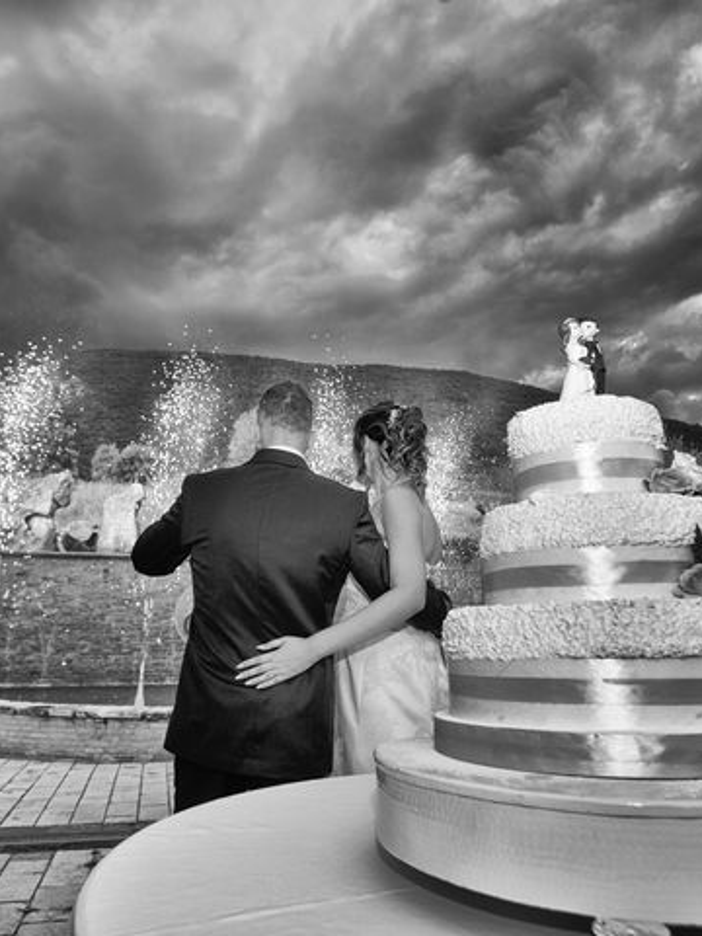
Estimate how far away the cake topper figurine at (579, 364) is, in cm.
195.9
